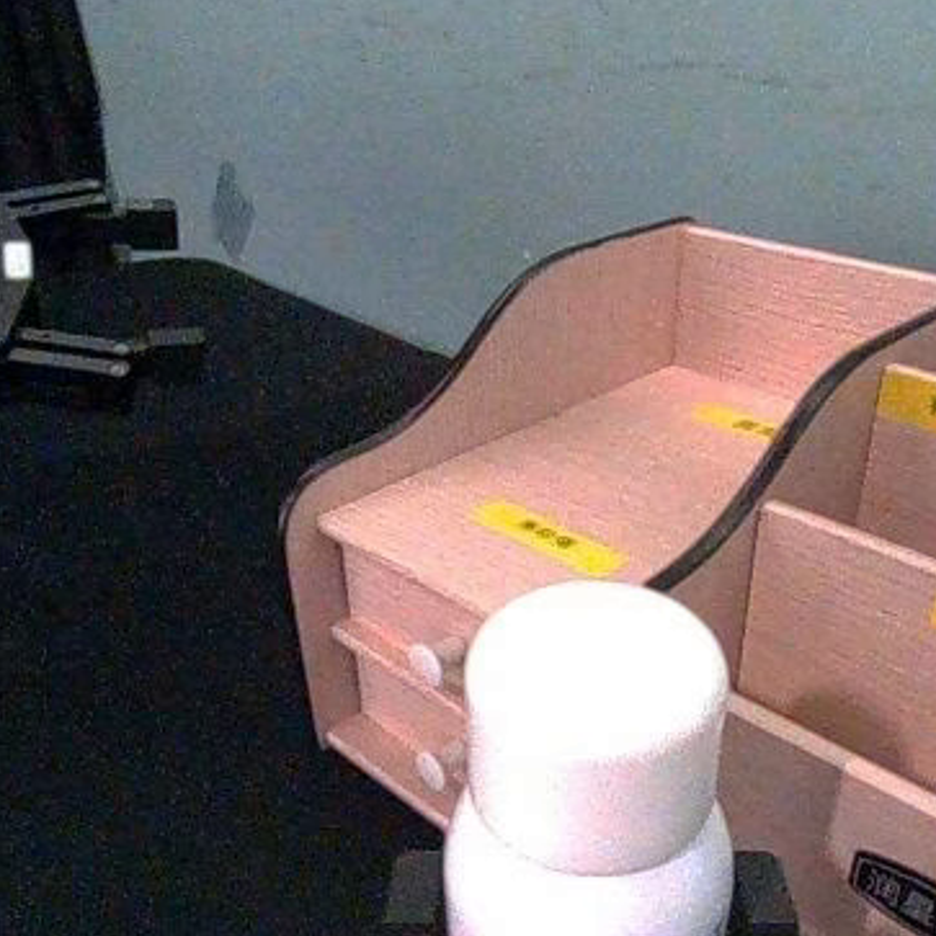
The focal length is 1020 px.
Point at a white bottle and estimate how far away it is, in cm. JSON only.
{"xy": [589, 839], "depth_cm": 12.3}
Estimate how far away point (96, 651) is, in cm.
37.5
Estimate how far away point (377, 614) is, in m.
0.30
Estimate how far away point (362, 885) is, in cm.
28.4
